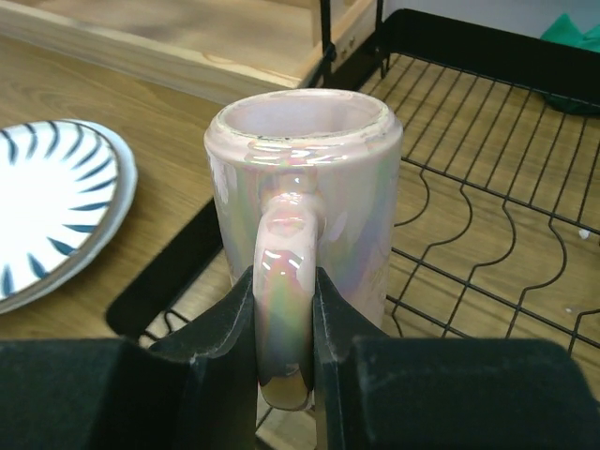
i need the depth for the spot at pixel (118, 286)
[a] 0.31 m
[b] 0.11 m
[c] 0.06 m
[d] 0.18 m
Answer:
a
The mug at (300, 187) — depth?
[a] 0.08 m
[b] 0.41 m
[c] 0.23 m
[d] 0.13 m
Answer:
d
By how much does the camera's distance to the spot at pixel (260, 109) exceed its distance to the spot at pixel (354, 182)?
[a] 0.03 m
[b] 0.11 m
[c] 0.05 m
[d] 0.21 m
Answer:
a
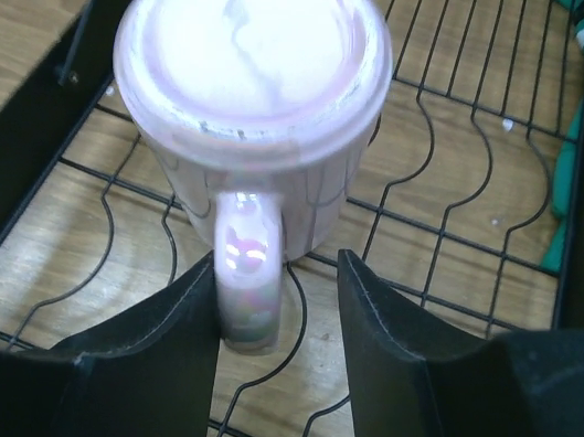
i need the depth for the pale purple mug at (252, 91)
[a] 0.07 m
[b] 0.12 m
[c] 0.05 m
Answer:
b
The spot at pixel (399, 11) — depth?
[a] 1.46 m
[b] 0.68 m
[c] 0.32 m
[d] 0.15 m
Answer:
c
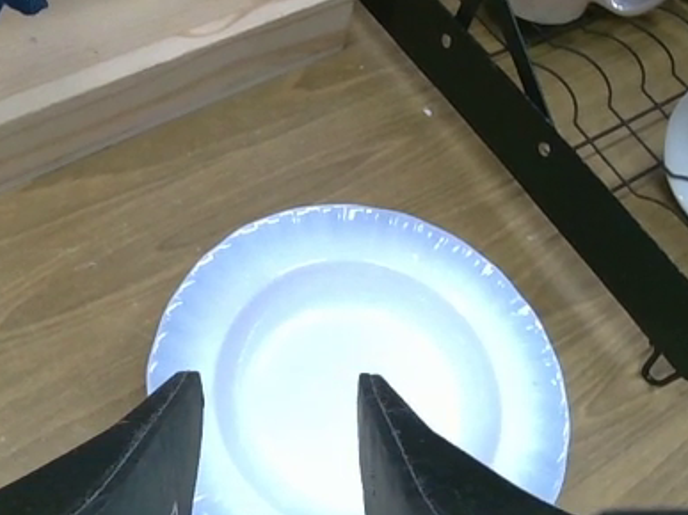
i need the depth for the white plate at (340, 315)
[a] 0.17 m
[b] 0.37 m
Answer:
b
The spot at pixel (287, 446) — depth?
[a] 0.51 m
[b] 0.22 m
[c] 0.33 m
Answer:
c
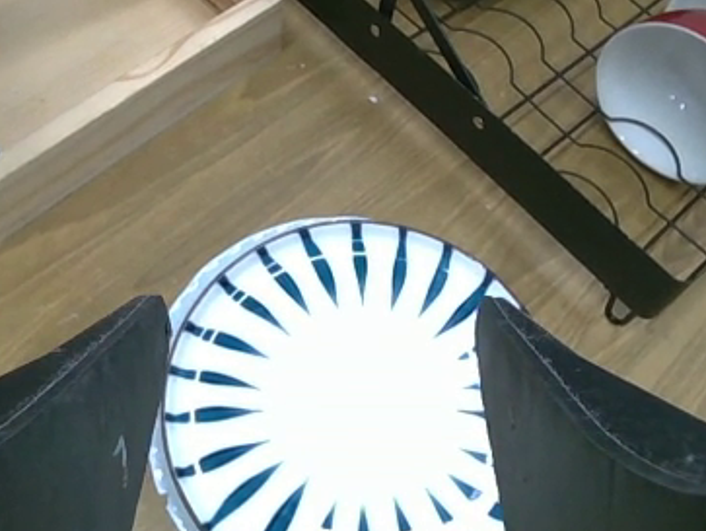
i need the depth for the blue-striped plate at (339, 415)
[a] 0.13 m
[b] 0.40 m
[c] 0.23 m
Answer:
b
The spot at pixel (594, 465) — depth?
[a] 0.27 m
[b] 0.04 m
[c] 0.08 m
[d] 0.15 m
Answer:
c
